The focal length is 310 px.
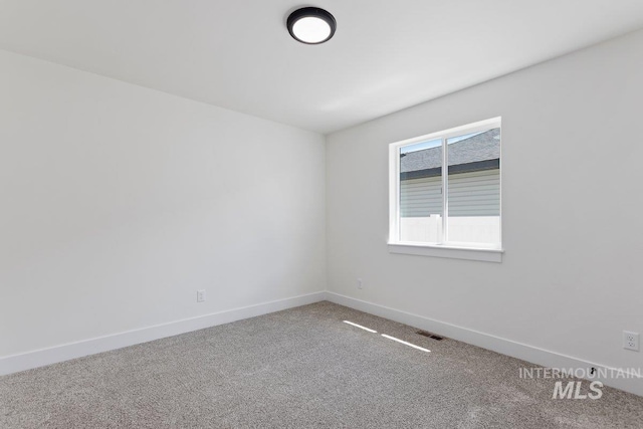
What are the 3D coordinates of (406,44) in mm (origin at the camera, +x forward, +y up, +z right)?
(2246, 1244, 622)

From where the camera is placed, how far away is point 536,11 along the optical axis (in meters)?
1.89

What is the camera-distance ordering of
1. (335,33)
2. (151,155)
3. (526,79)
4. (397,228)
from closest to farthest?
(335,33) → (526,79) → (151,155) → (397,228)

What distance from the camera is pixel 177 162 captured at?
3191 millimetres

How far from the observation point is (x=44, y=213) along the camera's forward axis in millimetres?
2504

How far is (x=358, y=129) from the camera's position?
13.3 feet

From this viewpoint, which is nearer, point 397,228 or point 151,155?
point 151,155

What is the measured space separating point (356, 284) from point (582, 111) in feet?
9.42

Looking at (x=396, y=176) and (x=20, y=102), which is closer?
(x=20, y=102)

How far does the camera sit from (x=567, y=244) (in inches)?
92.2

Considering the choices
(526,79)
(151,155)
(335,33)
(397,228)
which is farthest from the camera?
(397,228)

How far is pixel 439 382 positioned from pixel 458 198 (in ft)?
5.79

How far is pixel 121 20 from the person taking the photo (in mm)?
1996

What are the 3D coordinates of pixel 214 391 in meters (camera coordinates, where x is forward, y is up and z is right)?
(2.10, -1.21, -0.73)

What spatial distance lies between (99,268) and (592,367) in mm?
4005

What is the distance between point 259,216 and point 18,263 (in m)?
2.18

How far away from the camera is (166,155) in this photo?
10.2 feet

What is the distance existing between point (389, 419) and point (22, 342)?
111 inches

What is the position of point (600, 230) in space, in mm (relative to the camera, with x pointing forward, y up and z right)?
(2193, -115, 1995)

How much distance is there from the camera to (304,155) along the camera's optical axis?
4.31 m

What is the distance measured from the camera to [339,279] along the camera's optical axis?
4.31m

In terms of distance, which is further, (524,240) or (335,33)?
(524,240)

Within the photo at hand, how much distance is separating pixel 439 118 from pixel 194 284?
10.3ft
